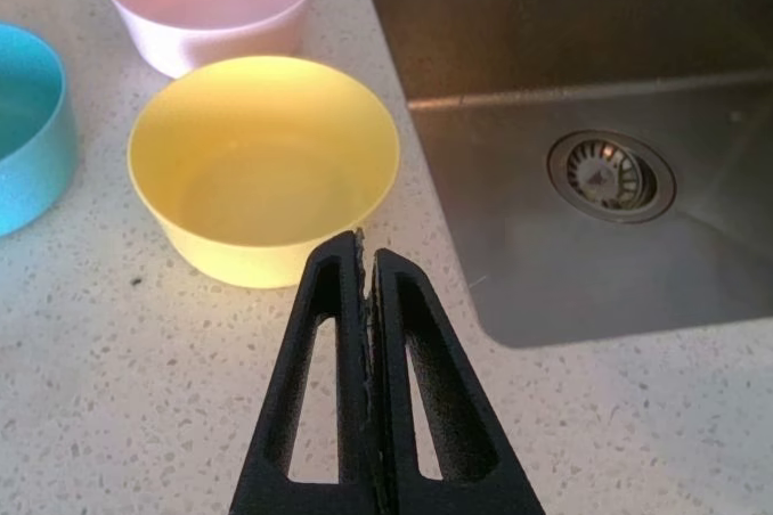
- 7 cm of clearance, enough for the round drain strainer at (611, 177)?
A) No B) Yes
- A
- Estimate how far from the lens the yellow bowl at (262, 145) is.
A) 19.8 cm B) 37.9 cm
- B
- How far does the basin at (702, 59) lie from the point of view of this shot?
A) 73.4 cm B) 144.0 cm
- A
